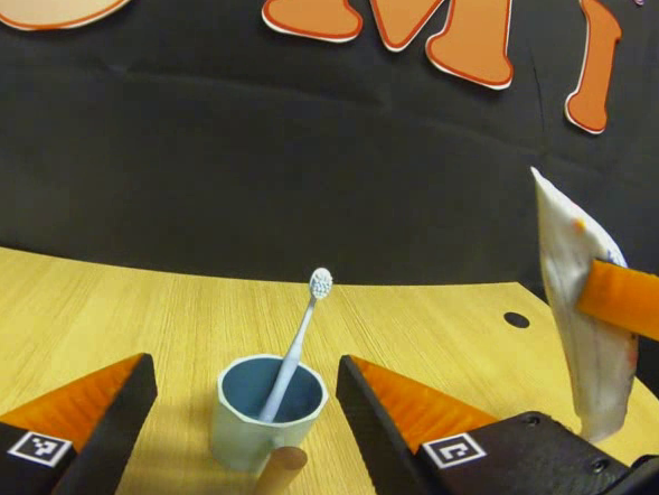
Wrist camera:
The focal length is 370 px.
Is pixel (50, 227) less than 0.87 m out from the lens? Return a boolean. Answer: true
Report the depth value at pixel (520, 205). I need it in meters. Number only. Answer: 0.622
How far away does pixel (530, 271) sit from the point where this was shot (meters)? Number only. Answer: 0.767
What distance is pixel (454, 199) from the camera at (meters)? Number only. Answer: 0.572
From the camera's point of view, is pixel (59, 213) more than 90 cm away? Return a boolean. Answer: false
